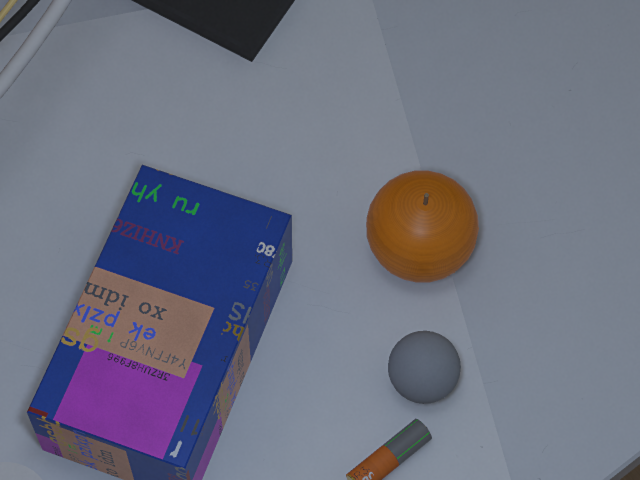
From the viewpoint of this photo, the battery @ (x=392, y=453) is 96.3 cm away.
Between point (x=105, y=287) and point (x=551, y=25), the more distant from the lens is point (x=551, y=25).
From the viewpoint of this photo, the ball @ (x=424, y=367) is 95.8 cm away.
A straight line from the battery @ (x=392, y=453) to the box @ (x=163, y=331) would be 14.0 cm long.
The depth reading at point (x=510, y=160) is 105.6 cm.
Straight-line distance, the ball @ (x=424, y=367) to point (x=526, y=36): 24.5 cm.
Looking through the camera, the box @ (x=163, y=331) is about 93.9 cm away.
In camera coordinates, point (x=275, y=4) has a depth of 108.2 cm.
